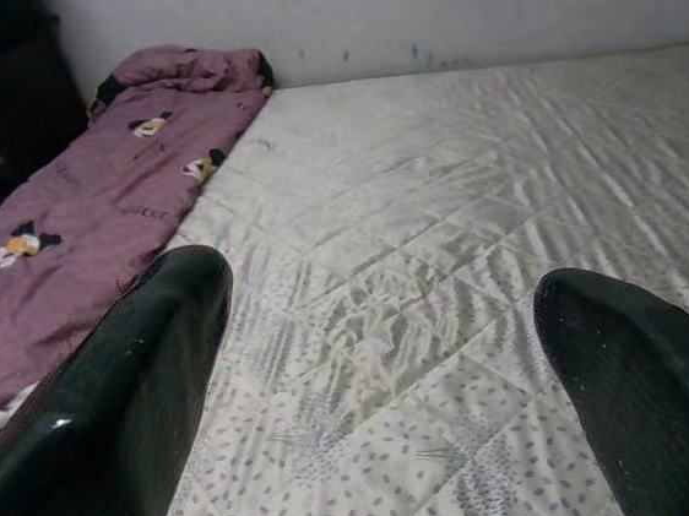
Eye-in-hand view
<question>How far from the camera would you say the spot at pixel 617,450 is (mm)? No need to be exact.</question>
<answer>about 76 mm</answer>
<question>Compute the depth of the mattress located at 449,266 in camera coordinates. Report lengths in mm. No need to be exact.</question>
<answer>about 661 mm</answer>
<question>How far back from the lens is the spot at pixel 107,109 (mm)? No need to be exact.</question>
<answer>about 1286 mm</answer>
